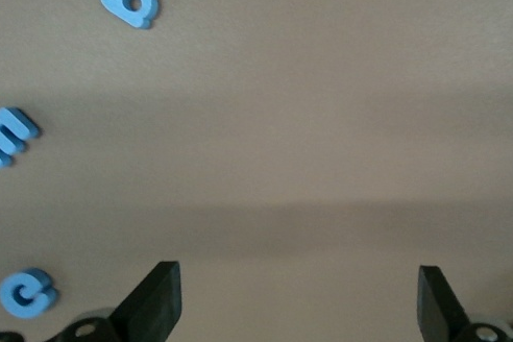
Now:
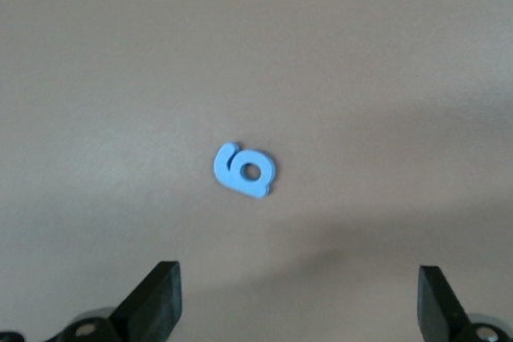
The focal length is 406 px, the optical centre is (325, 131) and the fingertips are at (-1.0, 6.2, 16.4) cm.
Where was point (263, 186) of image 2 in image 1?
[141, 17]
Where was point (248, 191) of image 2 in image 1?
[127, 18]
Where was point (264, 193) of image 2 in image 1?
[141, 24]
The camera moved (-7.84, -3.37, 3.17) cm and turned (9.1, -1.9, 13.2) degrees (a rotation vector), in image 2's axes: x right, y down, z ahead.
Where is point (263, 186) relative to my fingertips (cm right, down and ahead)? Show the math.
Match in image 1: (141, 17)
Lens distortion: small
With the camera's turn undone = (141, 17) rotated by (-9.1, 1.9, -13.2) degrees = (148, 126)
Shift in x = 148 − 263 = -115 px
Pixels from centre = 148 − 325 = -177 px
Depth = (focal length × move right − pixels from centre × move ahead) / shift = (406 × (-7.84) − (-177) × 3.17) / (-115) = (-3183.04 − (-561.09)) / (-115) = -2621.95 / (-115) = 22.8 cm
Right of the camera = (x − centre x) × depth / focal length = (263 − 325) × 22.8 / 406 = -3.5 cm
Down from the camera = (y − centre y) × depth / focal length = (186 − 131) × 22.8 / 406 = 3.1 cm
From the fingertips = (right, down, depth) − fingertips = (-3.5, 3.1, 22.8) − (-1.0, 6.2, 16.4) = (-2.5, -3.1, 6.4) cm
Would the fingertips close on that exact spot? no
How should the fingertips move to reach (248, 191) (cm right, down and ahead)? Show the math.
Match in image 1: (127, 18)
Lens distortion: small
With the camera's turn undone = (127, 18) rotated by (-9.1, 1.9, -13.2) degrees = (135, 130)
Shift in x = 135 − 248 = -113 px
Pixels from centre = 135 − 325 = -190 px
Depth = (focal length × move right − pixels from centre × move ahead) / shift = (406 × (-7.84) − (-190) × 3.17) / (-113) = (-3183.04 − (-602.3)) / (-113) = -2580.74 / (-113) = 22.8 cm
Right of the camera = (x − centre x) × depth / focal length = (248 − 325) × 22.8 / 406 = -4.3 cm
Down from the camera = (y − centre y) × depth / focal length = (191 − 131) × 22.8 / 406 = 3.4 cm
From the fingertips = (right, down, depth) − fingertips = (-4.3, 3.4, 22.8) − (-1.0, 6.2, 16.4) = (-3.3, -2.8, 6.4) cm
Would the fingertips close on that exact spot? no
